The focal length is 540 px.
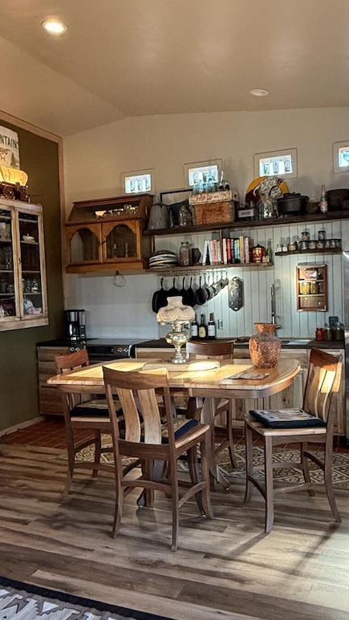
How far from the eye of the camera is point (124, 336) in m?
6.03

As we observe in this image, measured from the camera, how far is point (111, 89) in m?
4.93

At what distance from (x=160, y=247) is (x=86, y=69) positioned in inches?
76.3

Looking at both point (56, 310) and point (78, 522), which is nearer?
point (78, 522)

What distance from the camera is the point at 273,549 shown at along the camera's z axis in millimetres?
2734

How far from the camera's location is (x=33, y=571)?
2.59 m

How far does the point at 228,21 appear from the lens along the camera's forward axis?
11.0ft

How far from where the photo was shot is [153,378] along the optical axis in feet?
8.91

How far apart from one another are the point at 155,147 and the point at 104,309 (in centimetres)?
187

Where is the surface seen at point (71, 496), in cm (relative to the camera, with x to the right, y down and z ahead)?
(-68, 124, 355)

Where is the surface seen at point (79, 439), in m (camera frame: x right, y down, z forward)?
(-0.91, 1.23, 5.11)

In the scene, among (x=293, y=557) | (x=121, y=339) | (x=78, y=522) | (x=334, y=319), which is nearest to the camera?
(x=293, y=557)

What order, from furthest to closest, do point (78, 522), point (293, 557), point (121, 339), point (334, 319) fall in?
point (121, 339) > point (334, 319) > point (78, 522) > point (293, 557)

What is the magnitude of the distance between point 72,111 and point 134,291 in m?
1.97

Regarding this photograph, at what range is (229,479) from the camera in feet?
12.4

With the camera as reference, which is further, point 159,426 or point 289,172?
point 289,172

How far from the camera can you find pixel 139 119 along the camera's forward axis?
19.2 ft

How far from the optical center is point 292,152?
5212 millimetres

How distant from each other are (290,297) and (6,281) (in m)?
2.72

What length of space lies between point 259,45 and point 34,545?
11.2 feet

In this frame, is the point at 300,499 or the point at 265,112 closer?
the point at 300,499

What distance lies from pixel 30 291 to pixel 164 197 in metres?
1.73

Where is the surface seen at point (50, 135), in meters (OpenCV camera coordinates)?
(-1.39, -1.96, 6.05)
